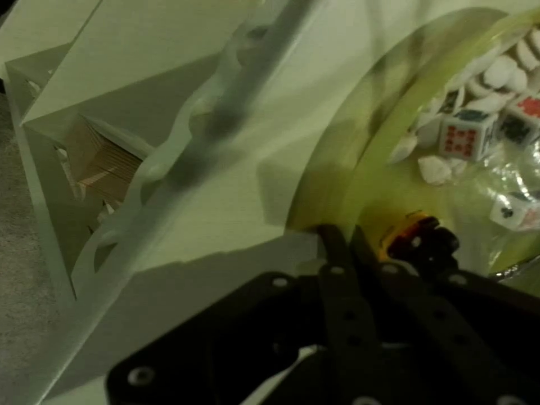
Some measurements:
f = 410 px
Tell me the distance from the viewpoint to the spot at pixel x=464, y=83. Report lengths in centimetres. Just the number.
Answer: 15.8
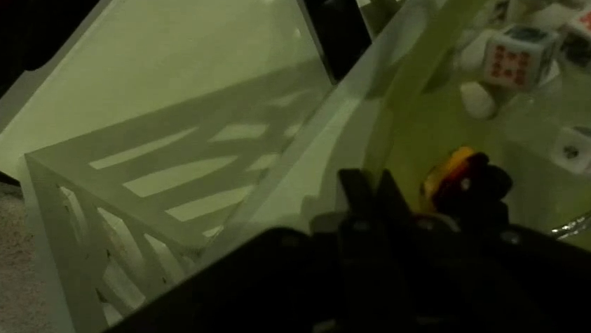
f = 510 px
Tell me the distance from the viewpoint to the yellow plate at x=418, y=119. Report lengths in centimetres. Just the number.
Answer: 17.0
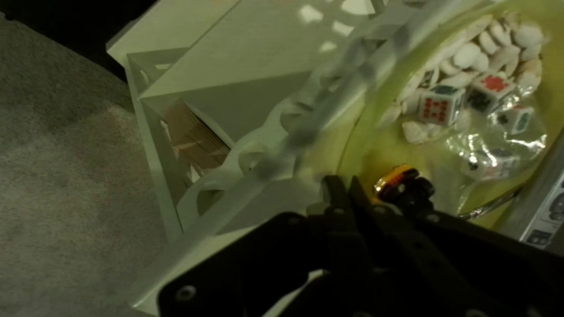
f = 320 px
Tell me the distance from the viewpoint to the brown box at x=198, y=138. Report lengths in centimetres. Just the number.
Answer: 38.6
